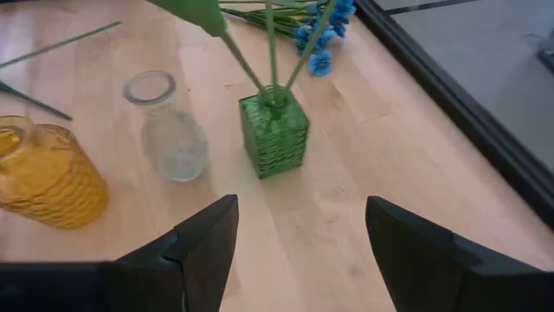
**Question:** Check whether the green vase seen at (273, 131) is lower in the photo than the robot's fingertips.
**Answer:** no

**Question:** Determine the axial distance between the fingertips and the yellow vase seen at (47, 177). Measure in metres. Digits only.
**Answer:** 0.089

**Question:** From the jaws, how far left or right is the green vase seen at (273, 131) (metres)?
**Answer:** 0.015 to the left

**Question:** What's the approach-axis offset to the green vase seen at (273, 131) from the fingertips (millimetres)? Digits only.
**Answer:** 139

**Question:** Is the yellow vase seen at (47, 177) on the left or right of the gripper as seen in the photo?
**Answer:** left

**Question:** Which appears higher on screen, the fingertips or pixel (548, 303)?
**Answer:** the fingertips

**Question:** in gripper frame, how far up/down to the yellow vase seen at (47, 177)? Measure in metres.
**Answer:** 0.030 down

